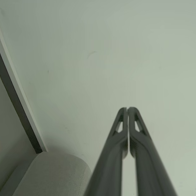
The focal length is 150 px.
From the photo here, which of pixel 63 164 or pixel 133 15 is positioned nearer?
pixel 133 15

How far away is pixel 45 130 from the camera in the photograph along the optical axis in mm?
813

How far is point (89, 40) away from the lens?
530mm

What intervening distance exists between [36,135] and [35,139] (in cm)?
4.5

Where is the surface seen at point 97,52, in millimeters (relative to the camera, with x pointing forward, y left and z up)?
(547, 3, 158)

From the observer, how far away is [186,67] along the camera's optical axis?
51.2 cm

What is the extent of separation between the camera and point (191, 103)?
0.58 meters

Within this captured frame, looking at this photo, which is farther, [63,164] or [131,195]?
[131,195]

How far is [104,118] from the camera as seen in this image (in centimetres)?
70.5

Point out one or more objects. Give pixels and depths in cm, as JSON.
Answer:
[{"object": "wall", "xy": [174, 42], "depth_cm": 47.8}]

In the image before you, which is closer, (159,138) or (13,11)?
(13,11)

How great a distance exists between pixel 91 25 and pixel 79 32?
0.05 meters

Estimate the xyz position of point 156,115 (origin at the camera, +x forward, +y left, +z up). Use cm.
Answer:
(64.7, -25.7, -7.9)

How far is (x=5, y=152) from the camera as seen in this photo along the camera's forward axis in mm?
704

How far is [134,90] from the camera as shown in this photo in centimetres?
60.0

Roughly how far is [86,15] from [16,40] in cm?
26.9

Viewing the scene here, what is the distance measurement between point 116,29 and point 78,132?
508 millimetres

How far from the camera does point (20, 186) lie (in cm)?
60.8
